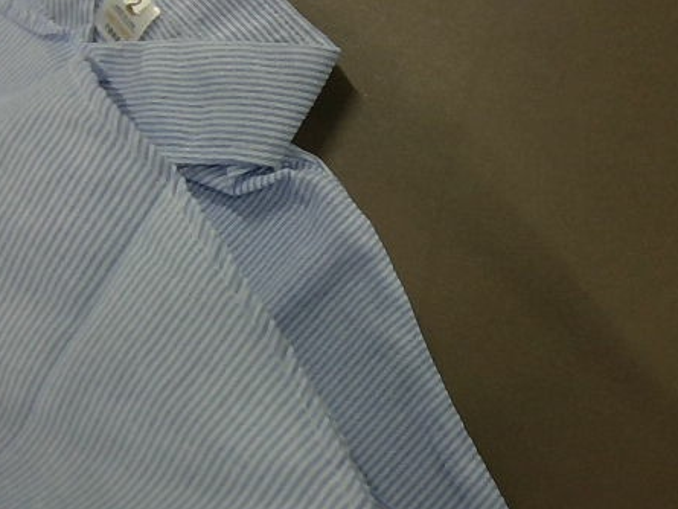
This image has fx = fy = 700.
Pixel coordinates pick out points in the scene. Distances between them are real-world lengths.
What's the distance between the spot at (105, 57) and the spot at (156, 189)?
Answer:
0.077 m
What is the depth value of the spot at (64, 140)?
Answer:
0.238 m
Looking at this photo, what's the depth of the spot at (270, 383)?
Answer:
0.194 m
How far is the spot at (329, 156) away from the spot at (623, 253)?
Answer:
0.104 m
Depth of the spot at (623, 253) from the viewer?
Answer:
0.219 m
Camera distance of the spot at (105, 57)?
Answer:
0.271 m
